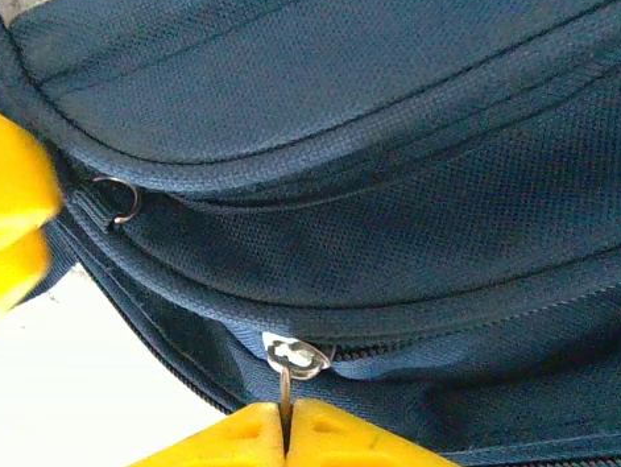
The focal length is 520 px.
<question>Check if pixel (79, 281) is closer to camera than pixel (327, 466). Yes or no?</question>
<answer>No</answer>
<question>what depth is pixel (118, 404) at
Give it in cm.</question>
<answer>That's 20.7cm.</answer>
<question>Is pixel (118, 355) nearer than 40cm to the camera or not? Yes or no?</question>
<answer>Yes</answer>
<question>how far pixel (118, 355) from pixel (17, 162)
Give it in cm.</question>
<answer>They're about 14.2cm apart.</answer>
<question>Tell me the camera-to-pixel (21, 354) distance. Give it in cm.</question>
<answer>I'd estimate 21.5cm.</answer>
